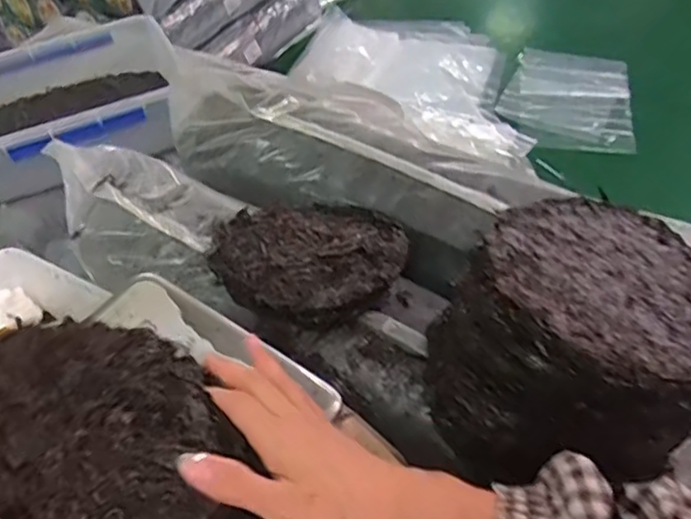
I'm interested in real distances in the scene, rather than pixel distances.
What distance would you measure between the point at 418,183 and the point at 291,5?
5.815ft

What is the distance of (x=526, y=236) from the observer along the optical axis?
554 millimetres

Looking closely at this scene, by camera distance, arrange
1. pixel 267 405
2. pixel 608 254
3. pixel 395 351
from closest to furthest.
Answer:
1. pixel 267 405
2. pixel 608 254
3. pixel 395 351

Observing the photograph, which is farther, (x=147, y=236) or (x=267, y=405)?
(x=147, y=236)

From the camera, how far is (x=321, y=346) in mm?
654

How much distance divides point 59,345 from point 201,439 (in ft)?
0.39

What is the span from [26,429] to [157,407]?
2.97 inches

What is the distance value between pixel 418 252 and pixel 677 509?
1.452 ft

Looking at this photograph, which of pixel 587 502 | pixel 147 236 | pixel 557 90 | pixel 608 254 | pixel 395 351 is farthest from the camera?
pixel 557 90

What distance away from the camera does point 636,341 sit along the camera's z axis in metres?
0.48

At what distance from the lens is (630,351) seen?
0.47 m

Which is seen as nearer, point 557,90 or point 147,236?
point 147,236

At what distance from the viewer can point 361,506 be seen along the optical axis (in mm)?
333

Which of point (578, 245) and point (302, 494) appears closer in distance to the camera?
point (302, 494)

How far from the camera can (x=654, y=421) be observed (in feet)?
1.60

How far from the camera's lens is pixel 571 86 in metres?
2.27

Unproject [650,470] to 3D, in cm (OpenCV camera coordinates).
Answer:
(24.6, 17.0, 53.2)

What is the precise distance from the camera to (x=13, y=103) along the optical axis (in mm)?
1256

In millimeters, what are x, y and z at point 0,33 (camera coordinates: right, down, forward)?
(-828, -542, 1496)

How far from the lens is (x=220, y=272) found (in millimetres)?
664

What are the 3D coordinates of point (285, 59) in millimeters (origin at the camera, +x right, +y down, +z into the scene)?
(-224, -741, 2368)

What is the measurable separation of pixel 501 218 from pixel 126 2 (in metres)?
1.55

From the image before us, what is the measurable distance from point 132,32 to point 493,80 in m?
1.36
